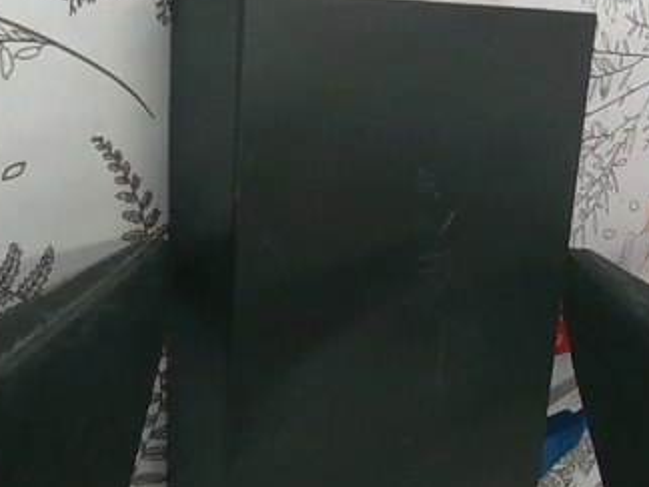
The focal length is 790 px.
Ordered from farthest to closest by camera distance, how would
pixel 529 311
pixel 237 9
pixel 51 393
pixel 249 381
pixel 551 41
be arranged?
pixel 529 311 → pixel 551 41 → pixel 249 381 → pixel 237 9 → pixel 51 393

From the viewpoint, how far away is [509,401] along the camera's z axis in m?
0.20

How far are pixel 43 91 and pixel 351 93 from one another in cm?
5.3

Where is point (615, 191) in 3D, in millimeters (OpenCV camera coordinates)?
(96, -17, 253)

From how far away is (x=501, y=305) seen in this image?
0.19 meters

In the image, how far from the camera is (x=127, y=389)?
0.424 ft

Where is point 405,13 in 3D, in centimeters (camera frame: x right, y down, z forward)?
(1.5, -4.3, 14.4)

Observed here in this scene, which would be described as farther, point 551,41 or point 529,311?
point 529,311

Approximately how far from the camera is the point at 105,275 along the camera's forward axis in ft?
0.41

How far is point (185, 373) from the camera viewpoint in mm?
157

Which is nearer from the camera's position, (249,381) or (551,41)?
(249,381)

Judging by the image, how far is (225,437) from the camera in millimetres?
146

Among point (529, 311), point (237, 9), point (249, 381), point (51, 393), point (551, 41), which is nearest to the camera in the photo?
point (51, 393)

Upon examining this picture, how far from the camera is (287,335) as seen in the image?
0.15 metres

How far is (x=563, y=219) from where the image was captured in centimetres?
19.3

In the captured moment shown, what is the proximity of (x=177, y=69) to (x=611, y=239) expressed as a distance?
171mm

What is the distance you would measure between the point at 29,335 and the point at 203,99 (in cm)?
5.5

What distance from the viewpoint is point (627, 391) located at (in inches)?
4.43

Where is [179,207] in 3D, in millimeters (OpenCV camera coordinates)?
(-27, -7, 150)

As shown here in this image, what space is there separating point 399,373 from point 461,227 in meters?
0.03

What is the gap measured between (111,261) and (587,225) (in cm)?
16.6

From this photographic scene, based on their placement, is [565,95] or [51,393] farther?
[565,95]

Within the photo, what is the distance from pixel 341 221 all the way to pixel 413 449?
62 mm
